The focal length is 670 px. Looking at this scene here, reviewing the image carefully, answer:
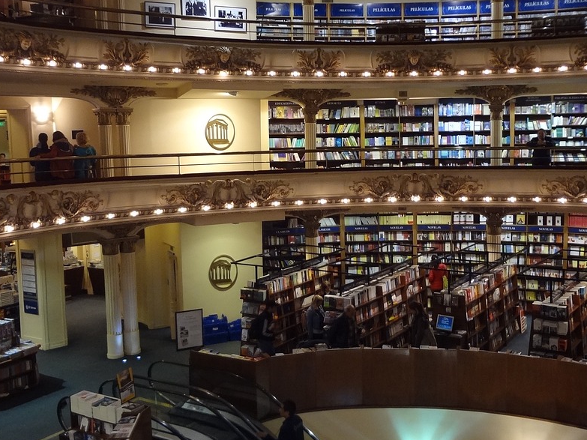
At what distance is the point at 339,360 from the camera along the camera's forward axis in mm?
10890

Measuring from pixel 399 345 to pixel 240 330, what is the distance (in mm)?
3635

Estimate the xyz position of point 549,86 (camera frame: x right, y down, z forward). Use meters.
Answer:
(5.87, -3.05, 15.21)

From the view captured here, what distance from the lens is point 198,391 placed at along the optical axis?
30.4 ft

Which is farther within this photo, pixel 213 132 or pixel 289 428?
pixel 213 132

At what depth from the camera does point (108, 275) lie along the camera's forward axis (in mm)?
13946

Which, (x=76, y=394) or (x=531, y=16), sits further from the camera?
(x=531, y=16)

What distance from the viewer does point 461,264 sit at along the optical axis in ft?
48.3

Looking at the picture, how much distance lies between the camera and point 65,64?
40.2 feet

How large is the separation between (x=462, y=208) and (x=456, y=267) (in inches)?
52.3

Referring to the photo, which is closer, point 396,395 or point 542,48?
point 396,395

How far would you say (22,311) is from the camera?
14.5m

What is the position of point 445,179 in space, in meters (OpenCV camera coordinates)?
(3.33, -0.89, 14.63)

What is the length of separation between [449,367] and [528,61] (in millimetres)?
6873

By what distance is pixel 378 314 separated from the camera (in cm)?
1311

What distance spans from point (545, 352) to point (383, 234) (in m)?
6.53

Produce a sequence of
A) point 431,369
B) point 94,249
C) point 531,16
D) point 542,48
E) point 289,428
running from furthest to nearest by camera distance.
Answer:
point 94,249 → point 531,16 → point 542,48 → point 431,369 → point 289,428

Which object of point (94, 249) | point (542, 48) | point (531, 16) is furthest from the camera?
point (94, 249)

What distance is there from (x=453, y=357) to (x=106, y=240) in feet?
23.2

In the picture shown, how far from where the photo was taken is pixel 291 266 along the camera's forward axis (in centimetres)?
1373

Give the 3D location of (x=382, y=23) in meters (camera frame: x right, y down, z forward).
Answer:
(2.21, -4.86, 16.54)

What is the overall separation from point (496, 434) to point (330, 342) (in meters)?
3.04

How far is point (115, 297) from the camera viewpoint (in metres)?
13.8
